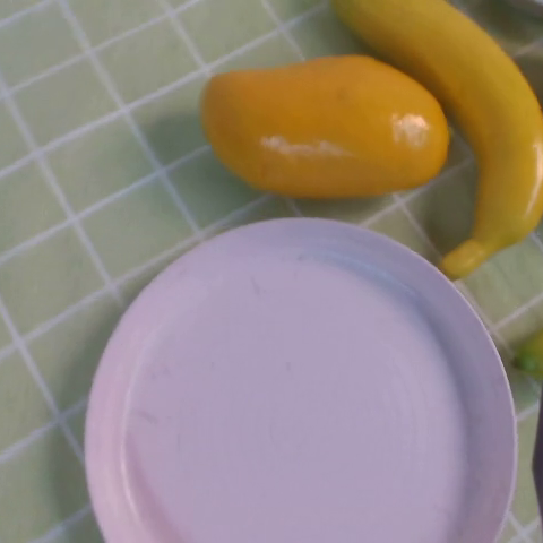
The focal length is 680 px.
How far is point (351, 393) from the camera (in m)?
0.32
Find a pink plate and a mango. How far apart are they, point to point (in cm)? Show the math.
Pink plate: at (299, 385), depth ≈ 32.1 cm
Mango: at (327, 125), depth ≈ 30.9 cm
Difference across the image ≈ 12.0 cm
Depth difference = 32.1 − 30.9 = 1.2 cm
Distance = √(difference across the image² + depth difference²) = √(12.0² + 1.2²) = 12.1 cm
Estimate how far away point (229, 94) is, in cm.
31.7
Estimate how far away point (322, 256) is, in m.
0.34
